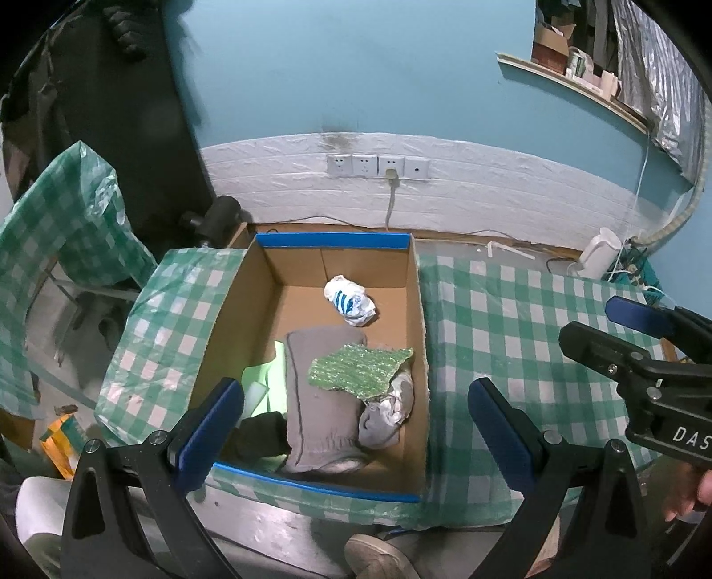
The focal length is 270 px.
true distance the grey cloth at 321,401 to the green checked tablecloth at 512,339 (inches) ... 11.8
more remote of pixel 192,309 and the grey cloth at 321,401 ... pixel 192,309
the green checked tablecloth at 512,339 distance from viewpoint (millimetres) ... 372
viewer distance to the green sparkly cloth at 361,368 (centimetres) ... 27.5
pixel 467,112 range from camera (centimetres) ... 62.3
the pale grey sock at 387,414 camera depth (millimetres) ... 247
